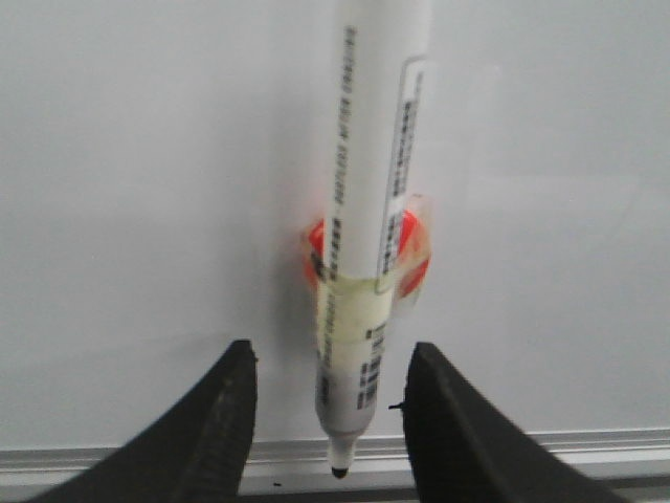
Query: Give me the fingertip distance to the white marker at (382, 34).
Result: ~0.073 metres
